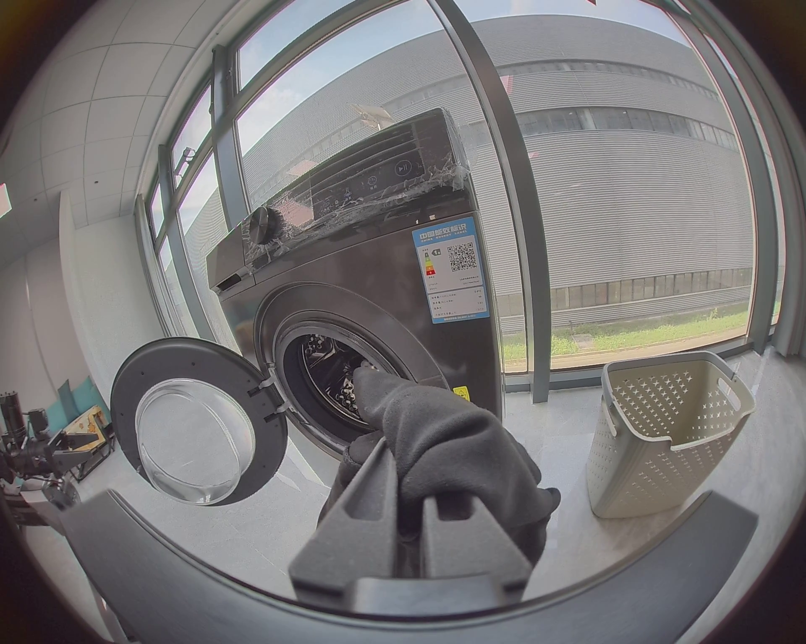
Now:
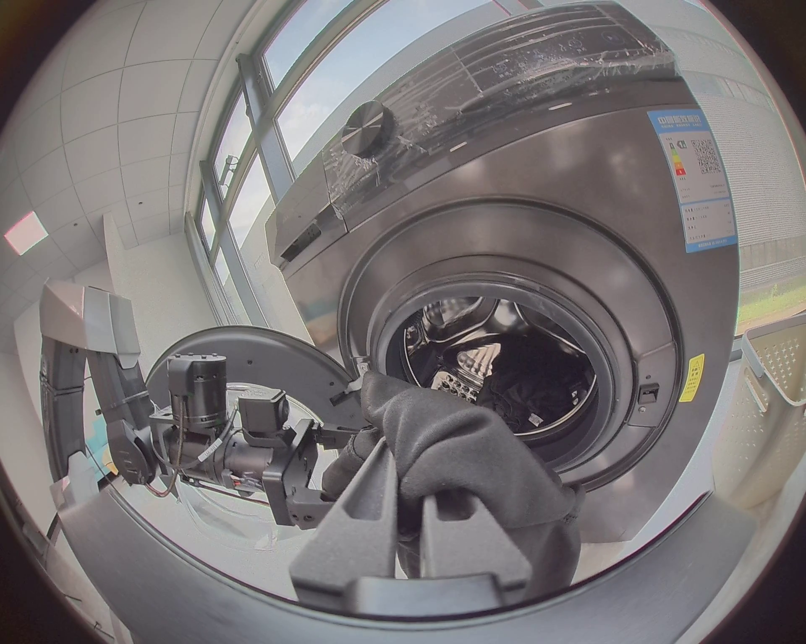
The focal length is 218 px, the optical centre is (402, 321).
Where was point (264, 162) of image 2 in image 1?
[217, 162]
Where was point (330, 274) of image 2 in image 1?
[248, 306]
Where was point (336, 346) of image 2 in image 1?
[254, 353]
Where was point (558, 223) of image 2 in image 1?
[357, 302]
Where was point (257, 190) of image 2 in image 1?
[207, 183]
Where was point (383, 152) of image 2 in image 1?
[270, 245]
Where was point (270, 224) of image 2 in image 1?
[209, 258]
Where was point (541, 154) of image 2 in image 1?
[346, 263]
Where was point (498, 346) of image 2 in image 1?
hidden
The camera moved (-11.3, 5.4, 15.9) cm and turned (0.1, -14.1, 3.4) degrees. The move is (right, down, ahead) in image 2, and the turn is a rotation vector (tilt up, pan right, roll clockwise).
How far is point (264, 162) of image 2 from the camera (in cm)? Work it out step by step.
In image 1: (217, 162)
Lens distortion: too large to triangulate
Depth by eye ≈ 105.4 cm
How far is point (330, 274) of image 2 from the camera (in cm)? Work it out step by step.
In image 1: (248, 306)
Lens distortion: too large to triangulate
Depth by eye ≈ 30.0 cm
